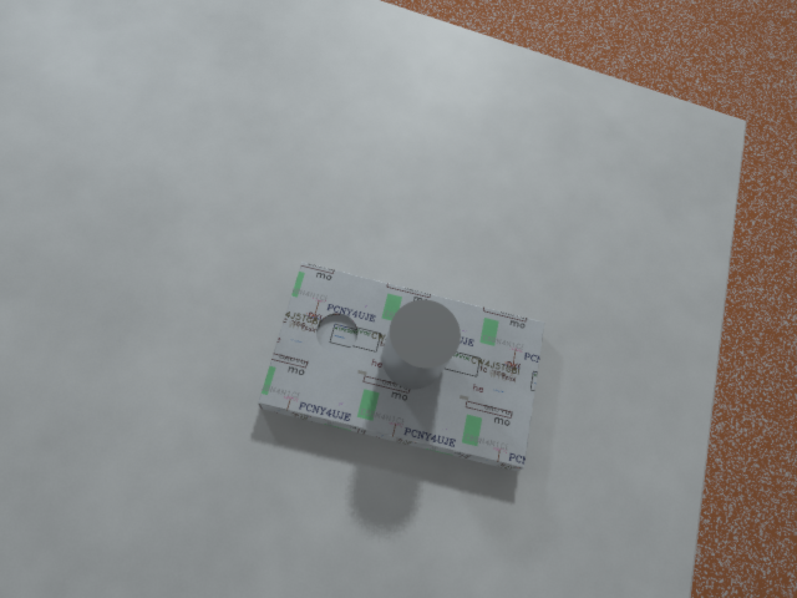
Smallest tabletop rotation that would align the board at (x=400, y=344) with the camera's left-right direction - 13 degrees
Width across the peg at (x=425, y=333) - 3 cm
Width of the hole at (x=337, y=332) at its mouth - 2 cm
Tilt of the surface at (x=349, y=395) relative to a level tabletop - 0 degrees
